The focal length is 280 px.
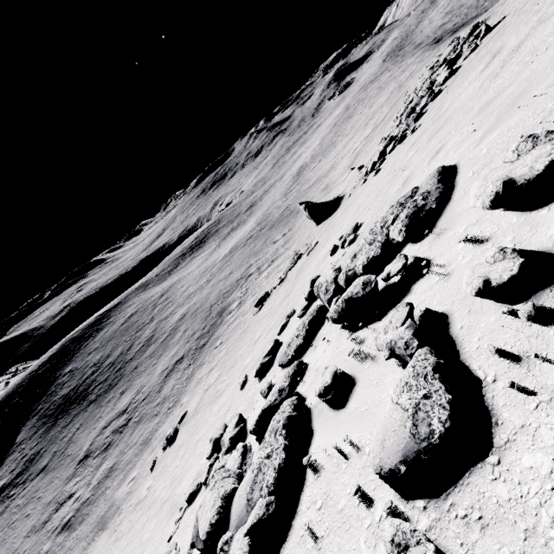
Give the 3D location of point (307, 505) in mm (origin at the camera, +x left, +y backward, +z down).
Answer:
(-333, -3004, 2474)

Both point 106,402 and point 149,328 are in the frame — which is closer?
point 106,402

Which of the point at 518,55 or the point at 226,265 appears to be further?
the point at 226,265

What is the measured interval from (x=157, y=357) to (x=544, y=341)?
3019cm

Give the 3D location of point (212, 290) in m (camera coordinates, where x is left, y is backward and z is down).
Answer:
(6.96, -29.88, 1.45)

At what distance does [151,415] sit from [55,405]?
27.0 meters

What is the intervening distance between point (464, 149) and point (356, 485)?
20.5 ft

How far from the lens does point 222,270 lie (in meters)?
32.7

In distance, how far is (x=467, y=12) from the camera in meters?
55.9

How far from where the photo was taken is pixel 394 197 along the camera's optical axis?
811cm

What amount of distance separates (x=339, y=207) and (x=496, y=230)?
15.7m

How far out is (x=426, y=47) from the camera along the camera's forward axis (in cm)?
5016

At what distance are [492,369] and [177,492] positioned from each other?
10.4 meters

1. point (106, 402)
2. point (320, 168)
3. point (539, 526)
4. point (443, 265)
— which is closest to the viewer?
point (539, 526)

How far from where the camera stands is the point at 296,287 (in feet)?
43.3

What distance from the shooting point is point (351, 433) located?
310 cm

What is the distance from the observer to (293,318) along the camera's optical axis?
9.83 metres

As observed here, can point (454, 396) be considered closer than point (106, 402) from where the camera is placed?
Yes

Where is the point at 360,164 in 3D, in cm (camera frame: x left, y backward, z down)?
(-730, -2422, -988)

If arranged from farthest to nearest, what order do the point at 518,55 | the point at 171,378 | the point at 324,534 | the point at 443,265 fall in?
1. the point at 171,378
2. the point at 518,55
3. the point at 443,265
4. the point at 324,534

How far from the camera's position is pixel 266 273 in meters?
23.2

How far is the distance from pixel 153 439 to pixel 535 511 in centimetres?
1984

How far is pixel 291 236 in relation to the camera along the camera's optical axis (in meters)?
25.7
